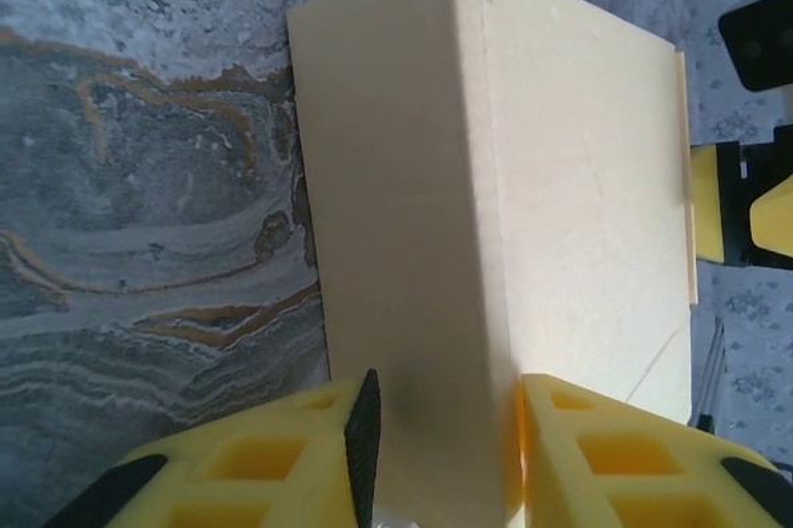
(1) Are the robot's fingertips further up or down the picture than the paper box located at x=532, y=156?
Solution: down
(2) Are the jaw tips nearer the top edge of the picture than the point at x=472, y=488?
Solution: yes
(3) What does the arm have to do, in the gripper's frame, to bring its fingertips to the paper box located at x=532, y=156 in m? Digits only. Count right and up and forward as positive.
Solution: +0.017, +0.040, +0.021
